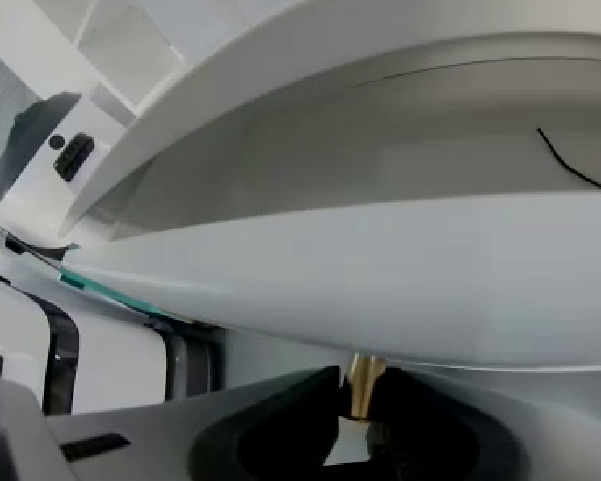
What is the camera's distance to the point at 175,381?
2.552 ft

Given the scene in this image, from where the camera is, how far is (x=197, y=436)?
56 millimetres

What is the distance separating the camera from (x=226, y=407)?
0.07 m

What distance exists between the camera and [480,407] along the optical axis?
0.05 metres

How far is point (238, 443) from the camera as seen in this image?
2.14 inches

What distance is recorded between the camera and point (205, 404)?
0.07 metres

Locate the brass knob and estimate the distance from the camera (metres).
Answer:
(362, 383), 0.090 metres

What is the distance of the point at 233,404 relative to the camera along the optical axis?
0.233 feet

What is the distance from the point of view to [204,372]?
0.78 meters
